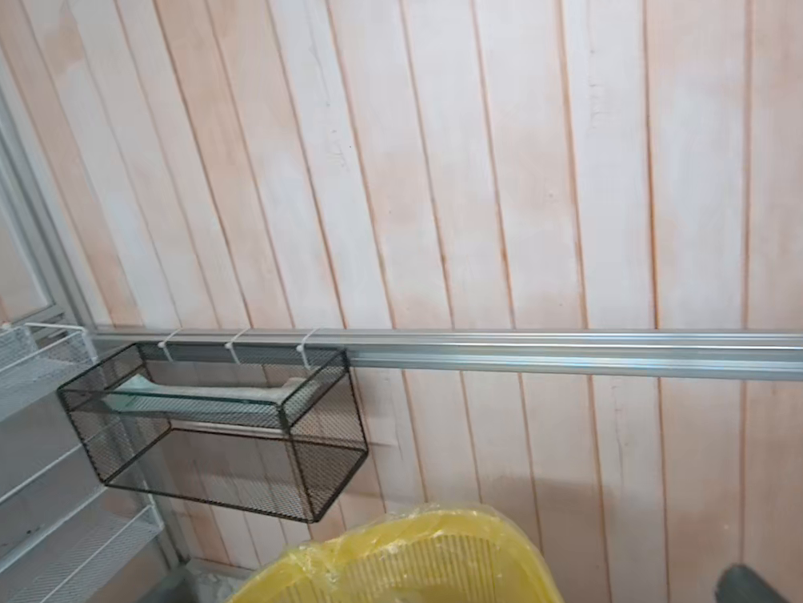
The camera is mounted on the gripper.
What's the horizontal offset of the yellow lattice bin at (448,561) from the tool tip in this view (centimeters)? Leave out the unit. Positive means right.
-1.5

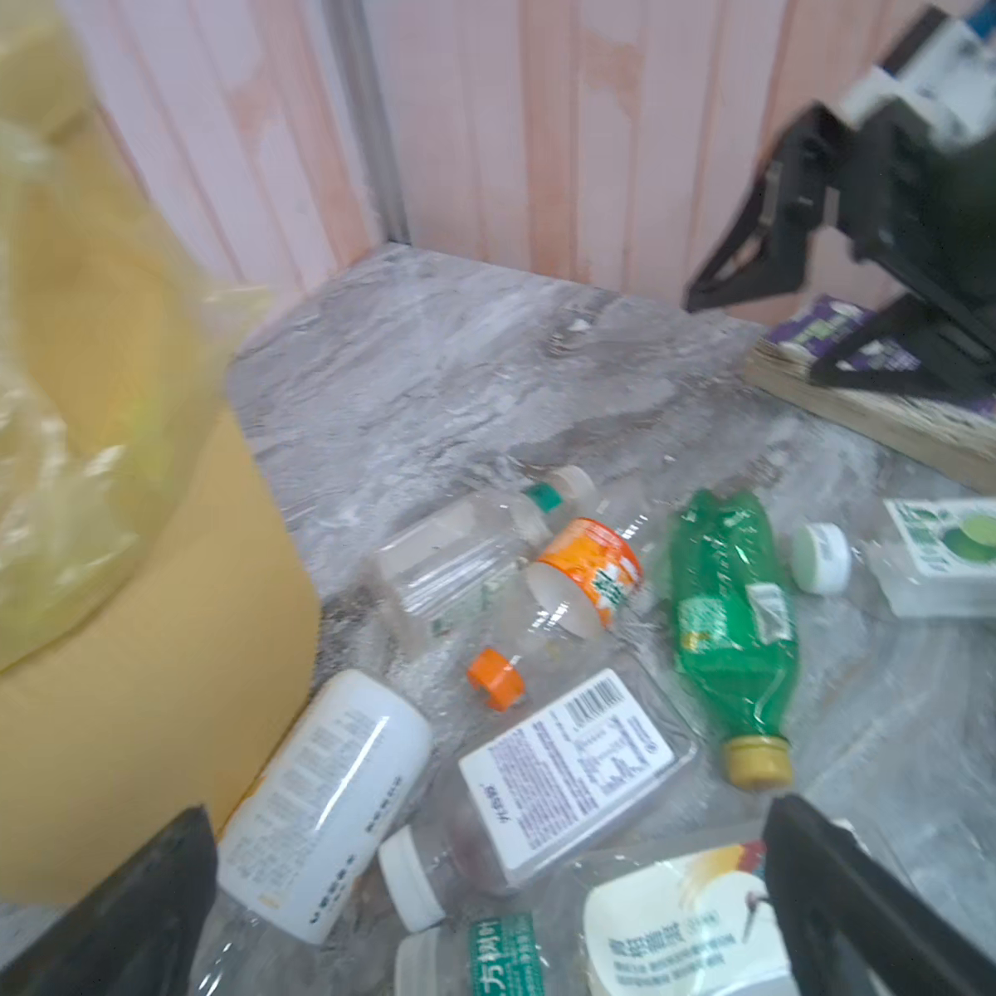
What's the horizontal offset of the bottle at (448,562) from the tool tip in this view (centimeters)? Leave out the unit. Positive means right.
-2.6

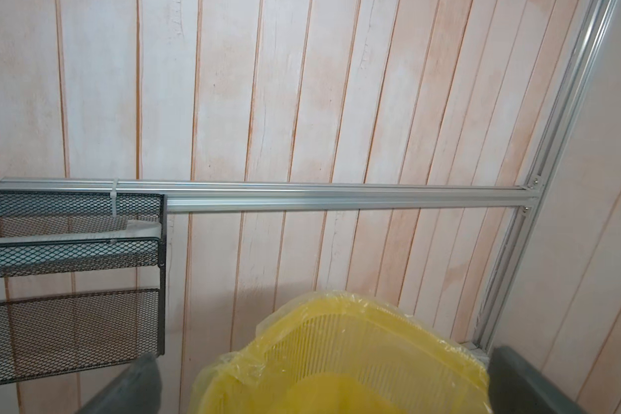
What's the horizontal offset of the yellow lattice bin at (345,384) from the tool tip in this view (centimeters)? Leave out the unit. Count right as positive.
2.4

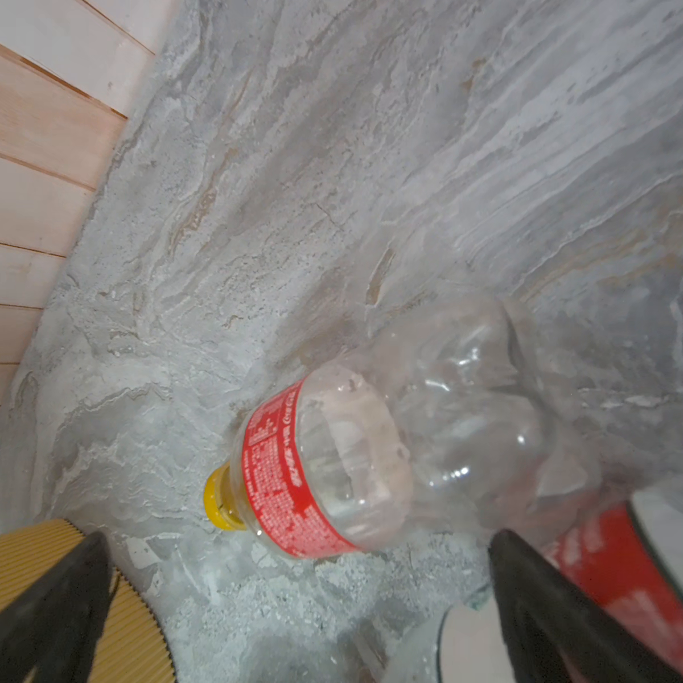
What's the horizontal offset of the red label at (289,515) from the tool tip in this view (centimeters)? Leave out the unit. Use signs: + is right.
-0.6

